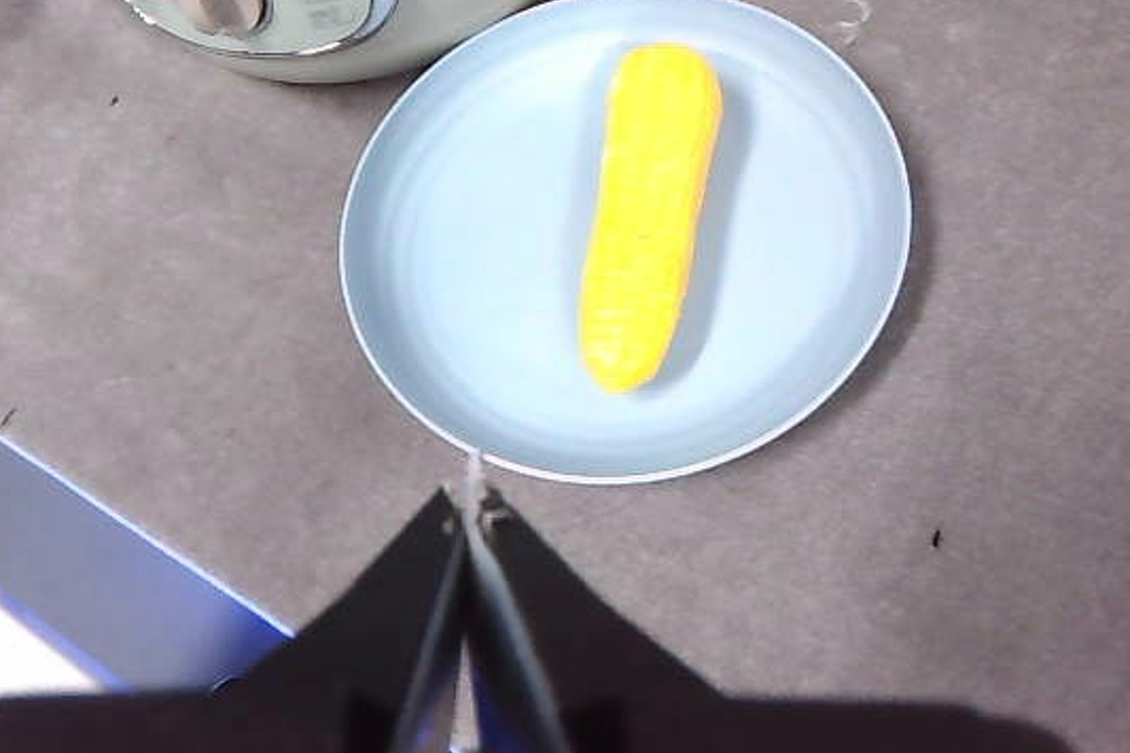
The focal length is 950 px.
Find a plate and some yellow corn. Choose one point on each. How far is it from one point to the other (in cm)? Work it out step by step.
Plate: pixel (467, 211), depth ≈ 37.6 cm
Yellow corn: pixel (666, 88), depth ≈ 33.8 cm
Gap across the image ≈ 8.0 cm
Depth gap = 37.6 - 33.8 = 3.8 cm
Straight-line distance = sqrt(gap across the image^2 + depth gap^2) = sqrt(8.0^2 + 3.8^2) = 8.9 cm
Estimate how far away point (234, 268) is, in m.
0.40
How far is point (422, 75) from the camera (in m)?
0.38
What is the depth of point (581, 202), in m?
0.37
